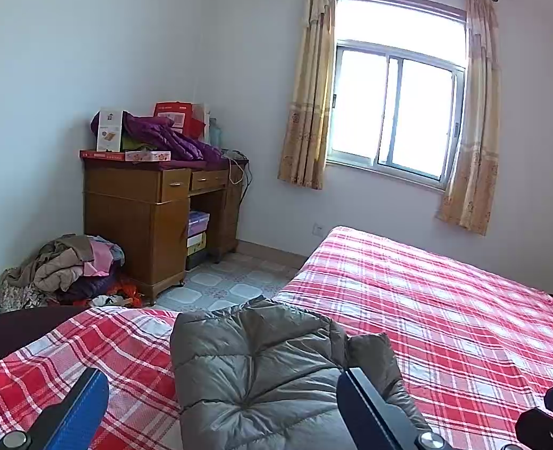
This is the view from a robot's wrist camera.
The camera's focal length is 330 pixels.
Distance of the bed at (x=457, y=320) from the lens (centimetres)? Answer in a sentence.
The depth is 78.3 centimetres.
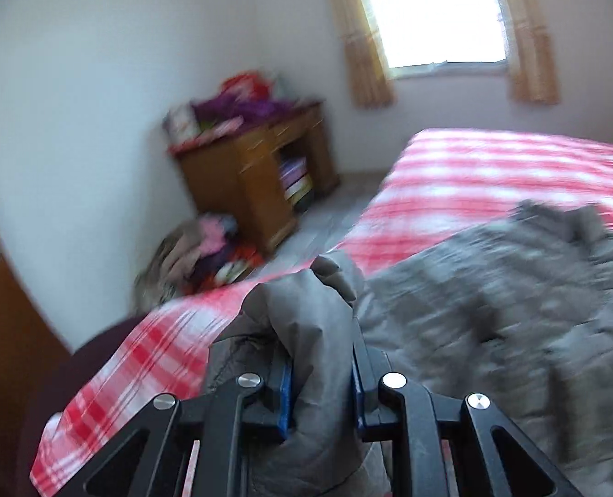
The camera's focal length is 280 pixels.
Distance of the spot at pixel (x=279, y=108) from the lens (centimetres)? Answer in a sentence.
The depth is 159.4 centimetres.
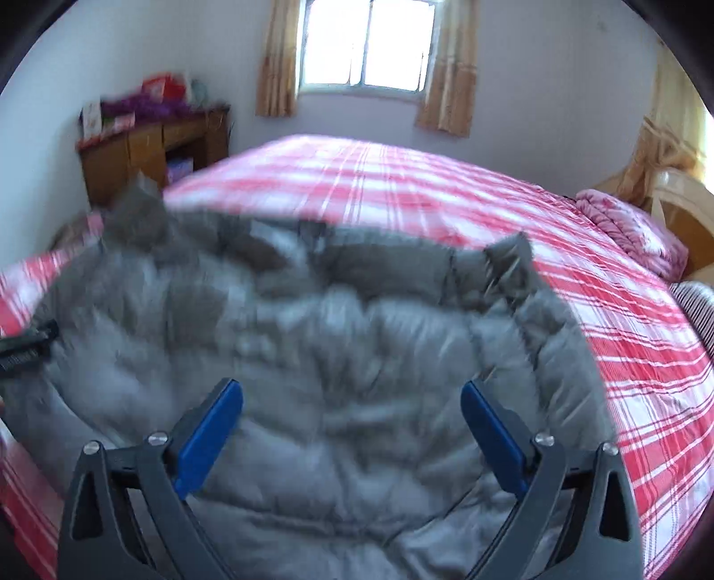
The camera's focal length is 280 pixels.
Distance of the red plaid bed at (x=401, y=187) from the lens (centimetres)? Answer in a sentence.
The depth is 55.6 centimetres.
